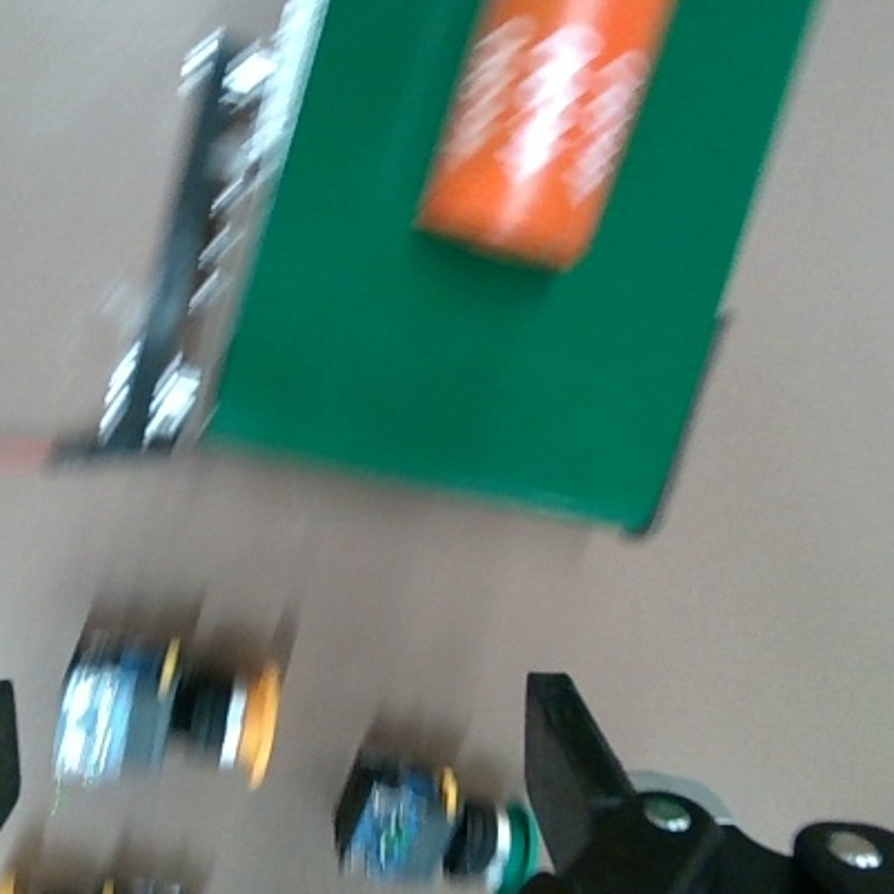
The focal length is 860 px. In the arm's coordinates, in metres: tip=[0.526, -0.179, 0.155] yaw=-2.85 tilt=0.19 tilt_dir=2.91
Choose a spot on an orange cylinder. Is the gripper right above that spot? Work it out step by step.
Orange cylinder: at (570, 36)
Going straight down, the gripper lands at: (232, 458)
Error right in the image ≈ 0.087 m
Error up in the image ≈ 0.135 m
Image right, in the arm's axes = (cos(yaw), sin(yaw)) = (cos(-2.85), sin(-2.85)) = (-0.958, -0.287)
Image up, in the arm's axes = (-sin(yaw), cos(yaw)) = (0.287, -0.958)
Move = error right * image right + error up * image up = 0.087 * (-0.958, -0.287) + 0.135 * (0.287, -0.958) = (-0.045, -0.154) m
Goal = tip + move = (0.526, -0.179) + (-0.045, -0.154) = (0.481, -0.333) m
Length of the move = sqrt((-0.045)^2 + (-0.154)^2) = 0.160 m
Lined up (within 0.02 m)? 0.160 >= 0.02, so no
